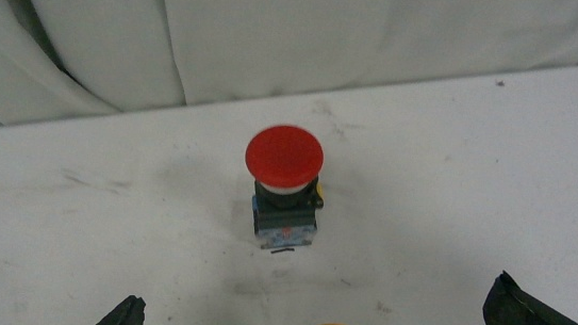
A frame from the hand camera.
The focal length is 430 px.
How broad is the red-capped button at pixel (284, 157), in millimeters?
I'd estimate 37mm.
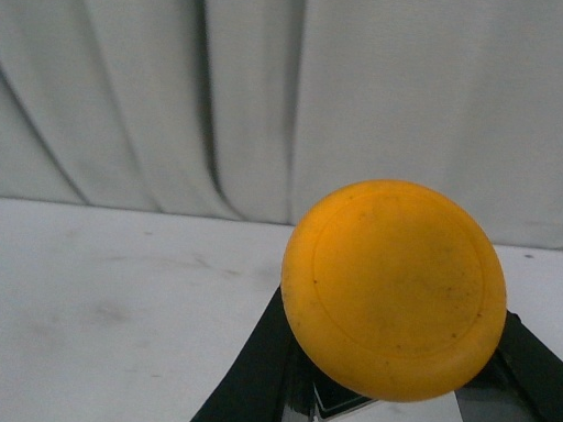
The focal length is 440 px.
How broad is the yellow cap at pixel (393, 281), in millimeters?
I'd estimate 36mm.
